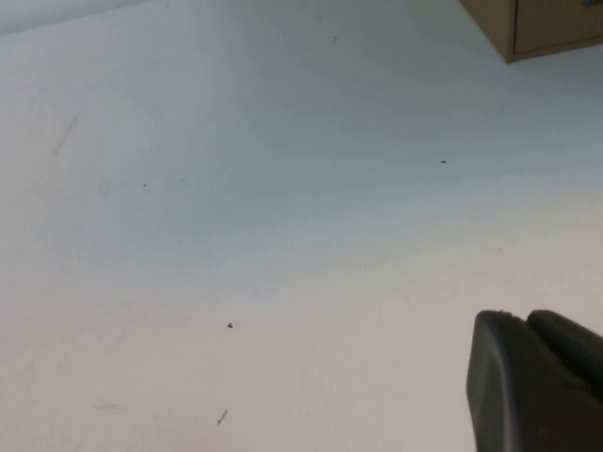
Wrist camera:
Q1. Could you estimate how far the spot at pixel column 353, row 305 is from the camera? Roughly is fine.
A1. That's 28 centimeters.

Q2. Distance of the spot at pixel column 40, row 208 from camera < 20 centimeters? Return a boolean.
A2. False

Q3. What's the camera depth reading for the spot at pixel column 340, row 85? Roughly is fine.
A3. About 45 centimeters.

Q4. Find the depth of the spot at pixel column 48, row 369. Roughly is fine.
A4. Around 29 centimeters.

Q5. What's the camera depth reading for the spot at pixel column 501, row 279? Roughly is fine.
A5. I'd estimate 28 centimeters.

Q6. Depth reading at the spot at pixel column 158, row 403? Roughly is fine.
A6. It's about 26 centimeters away.

